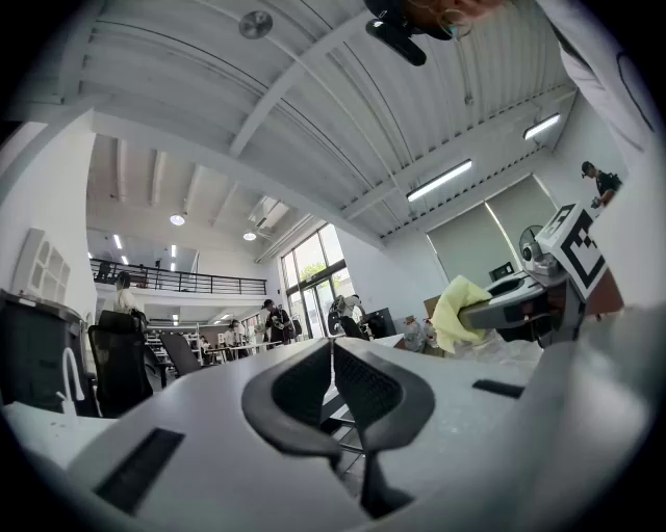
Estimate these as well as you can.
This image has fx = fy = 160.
### distance from camera to the spot at (395, 144) in meters? No need to be exact. Answer in JSON.
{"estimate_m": 1.6}

### what is distance of the spot at (402, 254) to the camera
Answer in meters. No need to be exact. Answer in JSON.
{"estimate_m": 3.9}

### What is the depth value of the spot at (376, 233) in meters? No need to be exact. Answer in JSON.
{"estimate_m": 3.9}

